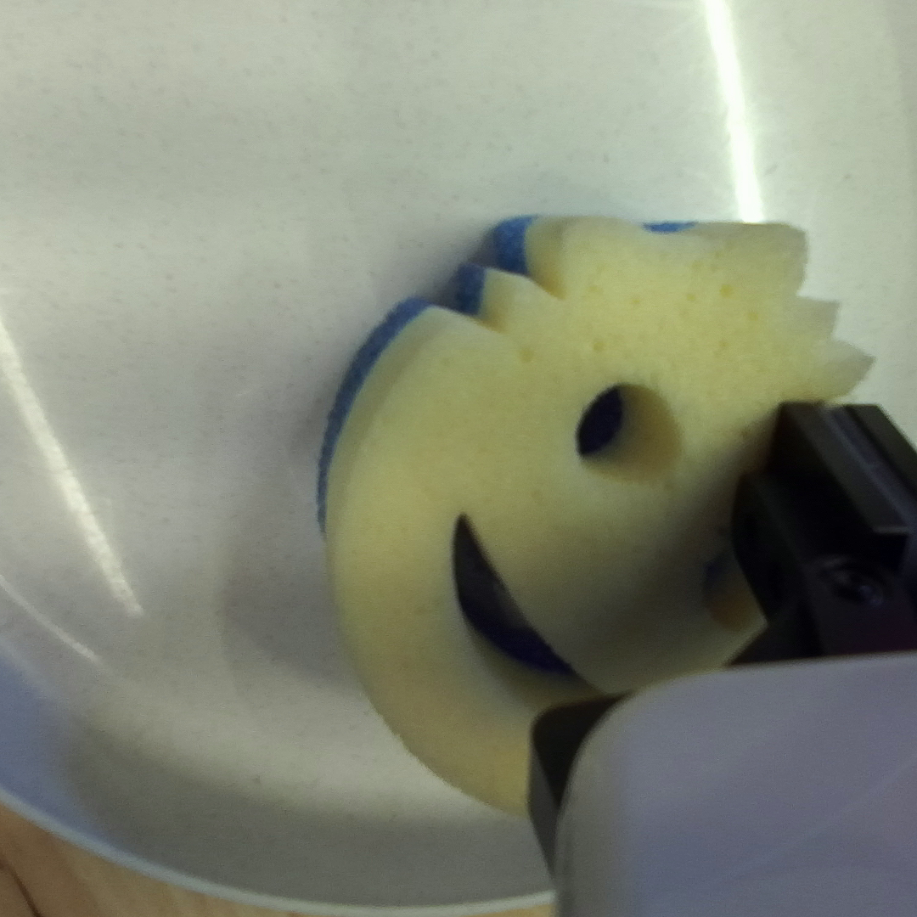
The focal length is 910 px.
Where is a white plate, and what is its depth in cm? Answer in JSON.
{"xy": [47, 224], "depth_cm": 15.0}
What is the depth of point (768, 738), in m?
0.073
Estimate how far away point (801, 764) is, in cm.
7.0
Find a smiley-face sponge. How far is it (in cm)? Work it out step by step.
Location: (550, 421)
Edges: (346, 640), (808, 299)
Apparent size = sqrt((808 - 346)**2 + (640 - 299)**2) = 574 px
Real size ~ 9.1 cm
Distance from the camera = focal length * real size / apparent size = 910 * 9.1 / 574 = 14.4 cm
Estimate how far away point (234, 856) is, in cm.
18.3
